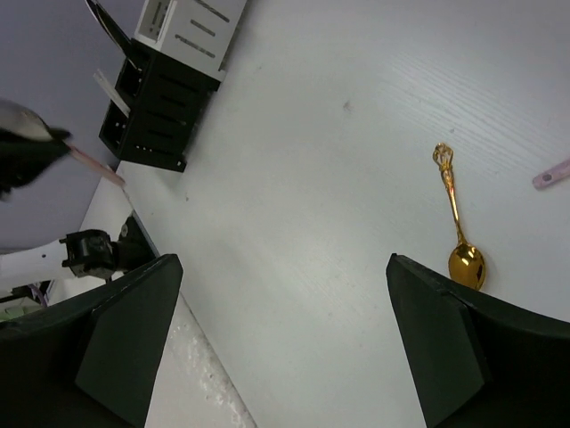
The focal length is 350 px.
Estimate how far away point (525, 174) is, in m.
0.333
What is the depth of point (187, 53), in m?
0.567
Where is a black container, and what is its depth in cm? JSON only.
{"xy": [166, 94], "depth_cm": 58.5}
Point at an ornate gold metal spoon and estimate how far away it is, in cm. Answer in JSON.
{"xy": [468, 271], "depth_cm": 34.1}
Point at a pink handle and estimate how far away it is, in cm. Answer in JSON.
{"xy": [555, 174], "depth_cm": 31.8}
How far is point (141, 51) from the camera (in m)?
0.586
